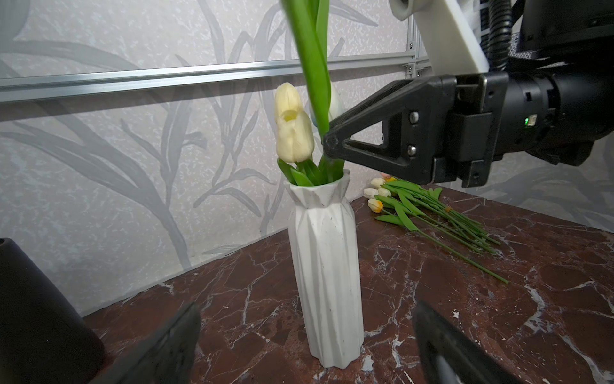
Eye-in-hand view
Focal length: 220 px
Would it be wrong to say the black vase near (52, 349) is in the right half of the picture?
Yes
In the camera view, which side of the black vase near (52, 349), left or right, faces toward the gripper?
Right
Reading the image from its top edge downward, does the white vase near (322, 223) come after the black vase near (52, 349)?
No
